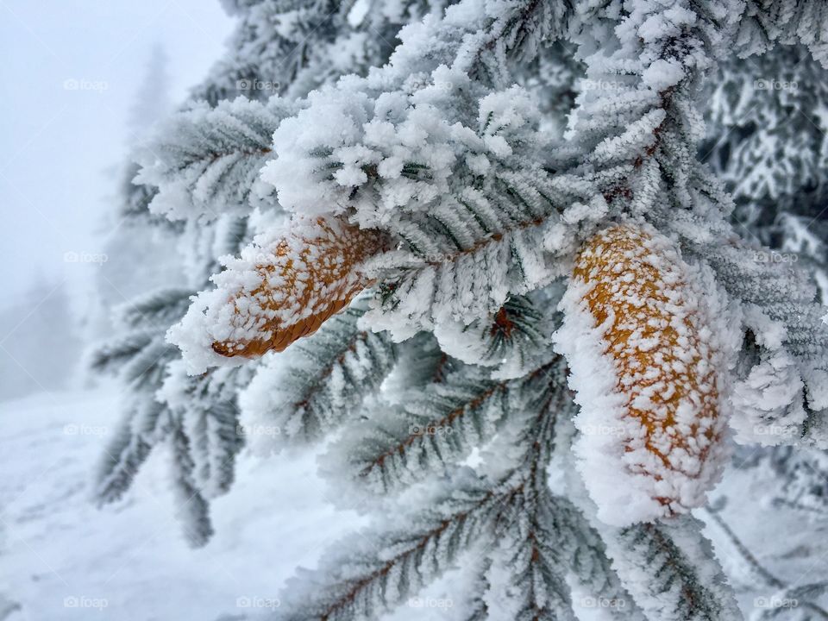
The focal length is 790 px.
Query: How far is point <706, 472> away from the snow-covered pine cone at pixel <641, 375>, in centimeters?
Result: 4.4
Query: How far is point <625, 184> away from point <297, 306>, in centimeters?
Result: 16.8
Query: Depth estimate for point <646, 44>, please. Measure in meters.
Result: 0.407
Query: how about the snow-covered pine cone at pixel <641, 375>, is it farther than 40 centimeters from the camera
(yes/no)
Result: no
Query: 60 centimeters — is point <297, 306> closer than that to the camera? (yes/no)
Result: yes
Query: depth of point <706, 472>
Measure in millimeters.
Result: 302
